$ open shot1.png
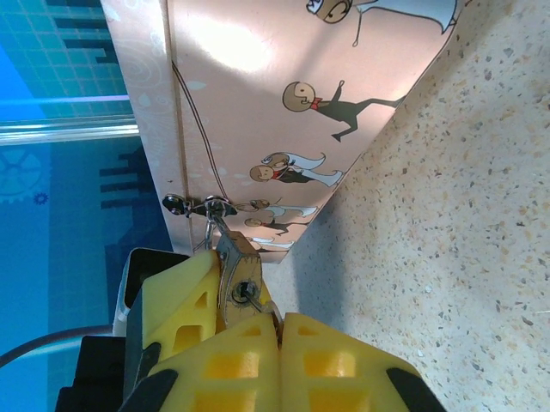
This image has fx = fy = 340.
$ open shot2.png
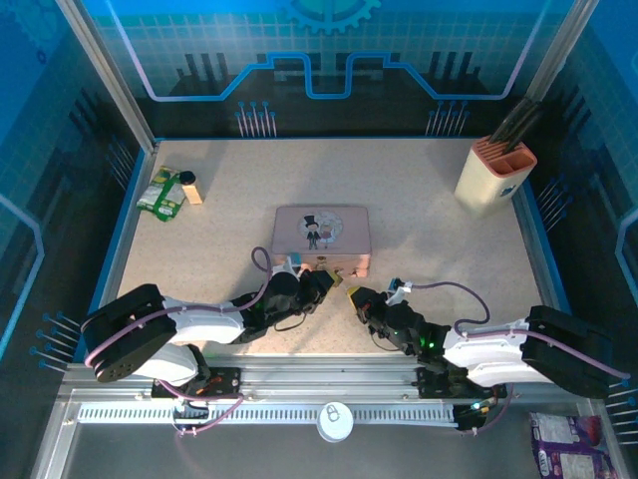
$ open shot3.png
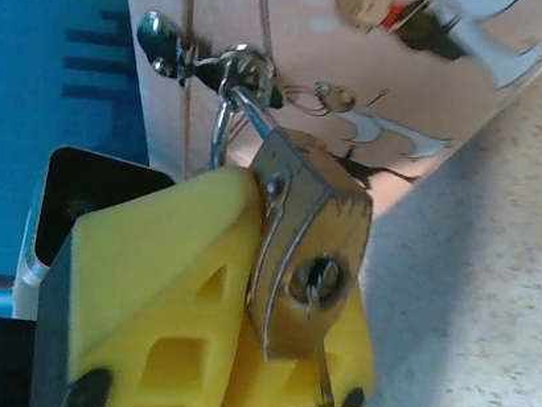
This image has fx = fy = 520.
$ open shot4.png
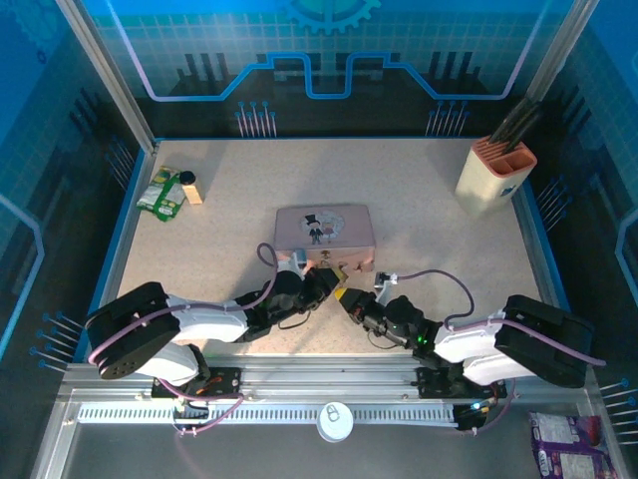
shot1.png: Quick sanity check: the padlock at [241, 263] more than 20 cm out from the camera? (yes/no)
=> no
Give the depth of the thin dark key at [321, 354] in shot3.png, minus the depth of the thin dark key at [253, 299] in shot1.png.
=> -3.7 cm
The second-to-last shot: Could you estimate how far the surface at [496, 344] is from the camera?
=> around 20.6 cm
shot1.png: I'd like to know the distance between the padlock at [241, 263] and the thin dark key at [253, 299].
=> around 1.6 cm
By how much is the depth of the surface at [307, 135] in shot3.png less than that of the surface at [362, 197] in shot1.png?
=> 13.9 cm
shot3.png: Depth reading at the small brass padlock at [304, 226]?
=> around 7.2 cm
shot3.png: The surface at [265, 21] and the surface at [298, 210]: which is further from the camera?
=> the surface at [265, 21]
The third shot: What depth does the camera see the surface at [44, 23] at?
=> around 79.2 cm
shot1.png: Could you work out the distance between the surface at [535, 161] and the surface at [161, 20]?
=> around 12.4 cm
